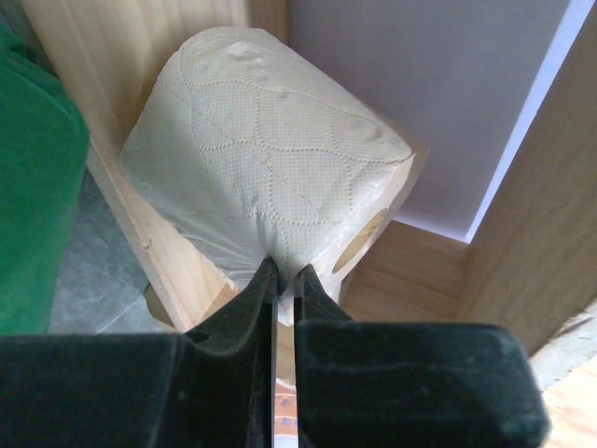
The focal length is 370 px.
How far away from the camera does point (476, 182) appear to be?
0.339m

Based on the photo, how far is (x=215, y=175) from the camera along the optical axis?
14.4 cm

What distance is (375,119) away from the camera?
145 millimetres

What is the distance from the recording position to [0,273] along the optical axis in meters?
0.106

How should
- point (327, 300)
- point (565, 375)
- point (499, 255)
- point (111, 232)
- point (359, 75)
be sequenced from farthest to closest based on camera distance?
point (359, 75) → point (111, 232) → point (499, 255) → point (565, 375) → point (327, 300)

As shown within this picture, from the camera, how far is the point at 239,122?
14.3 cm

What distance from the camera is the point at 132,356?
0.032 metres

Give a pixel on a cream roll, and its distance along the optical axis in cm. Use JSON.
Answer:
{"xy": [270, 177], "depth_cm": 13.8}

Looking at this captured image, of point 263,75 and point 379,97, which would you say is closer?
point 263,75

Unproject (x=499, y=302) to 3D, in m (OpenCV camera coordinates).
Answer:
(0.107, 0.045, 0.201)

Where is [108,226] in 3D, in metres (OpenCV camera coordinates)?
(-0.148, 0.004, 0.274)

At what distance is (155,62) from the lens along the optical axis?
0.598 ft

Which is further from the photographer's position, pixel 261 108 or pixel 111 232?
pixel 111 232

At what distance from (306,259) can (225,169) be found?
4.7 centimetres

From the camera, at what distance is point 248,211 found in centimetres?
14.0

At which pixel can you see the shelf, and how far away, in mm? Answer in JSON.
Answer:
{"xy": [103, 65], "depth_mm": 157}

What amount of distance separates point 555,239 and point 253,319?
0.442 ft

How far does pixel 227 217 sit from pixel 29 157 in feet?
0.218

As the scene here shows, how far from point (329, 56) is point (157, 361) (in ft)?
1.062
